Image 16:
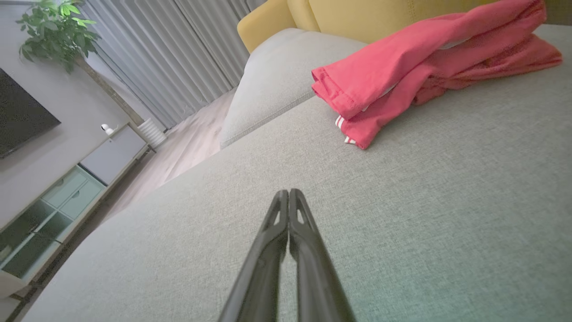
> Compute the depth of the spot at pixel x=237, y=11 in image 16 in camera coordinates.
3.1 m
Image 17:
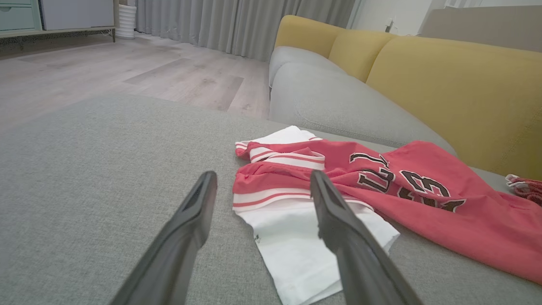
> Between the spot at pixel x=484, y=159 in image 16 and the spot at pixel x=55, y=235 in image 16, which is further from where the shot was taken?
The spot at pixel x=55, y=235 in image 16
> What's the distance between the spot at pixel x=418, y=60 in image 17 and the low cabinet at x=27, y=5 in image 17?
2.4 m
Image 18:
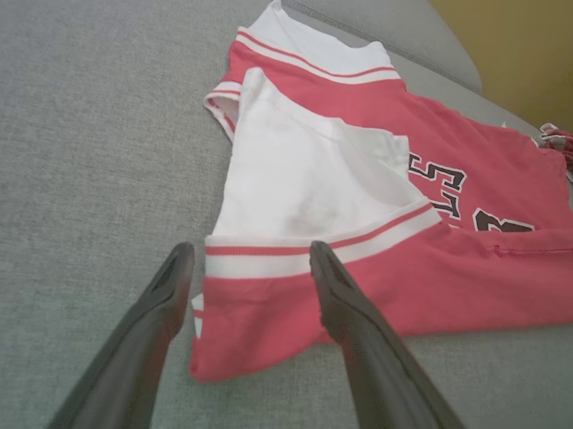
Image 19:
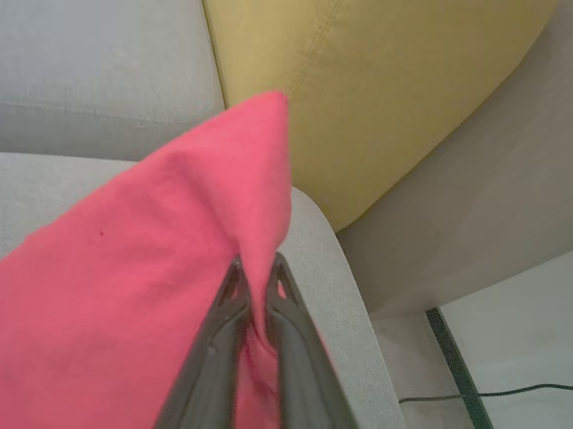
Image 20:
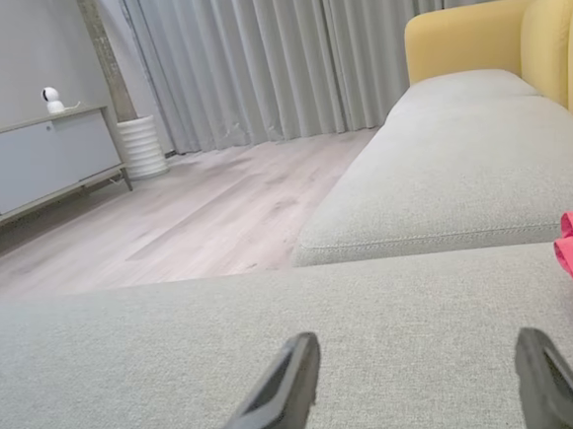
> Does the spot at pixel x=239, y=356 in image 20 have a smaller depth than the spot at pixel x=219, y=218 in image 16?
No
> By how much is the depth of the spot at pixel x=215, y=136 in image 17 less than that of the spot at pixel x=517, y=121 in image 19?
0.1 m
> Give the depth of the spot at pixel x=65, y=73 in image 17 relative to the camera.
1.4 m
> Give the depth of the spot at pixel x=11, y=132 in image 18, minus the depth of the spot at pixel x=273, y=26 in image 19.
-0.3 m
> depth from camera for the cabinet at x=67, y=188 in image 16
1.8 m
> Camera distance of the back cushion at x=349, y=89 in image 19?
0.4 m
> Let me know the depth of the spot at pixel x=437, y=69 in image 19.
0.4 m
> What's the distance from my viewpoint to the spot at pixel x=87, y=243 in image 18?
0.1 m
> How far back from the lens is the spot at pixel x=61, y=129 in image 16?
2.2 m
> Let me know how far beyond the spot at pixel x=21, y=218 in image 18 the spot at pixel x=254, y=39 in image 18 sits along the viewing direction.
0.1 m
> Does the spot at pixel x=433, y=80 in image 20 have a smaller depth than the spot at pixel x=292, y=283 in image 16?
No
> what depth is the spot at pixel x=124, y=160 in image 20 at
3.4 m
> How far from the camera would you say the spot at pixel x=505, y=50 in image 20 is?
2.6 m
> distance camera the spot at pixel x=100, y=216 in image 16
2.1 m
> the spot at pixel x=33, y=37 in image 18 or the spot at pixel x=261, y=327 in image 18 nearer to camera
The spot at pixel x=261, y=327 in image 18
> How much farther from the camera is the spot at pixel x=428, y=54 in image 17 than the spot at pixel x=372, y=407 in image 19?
0.8 m
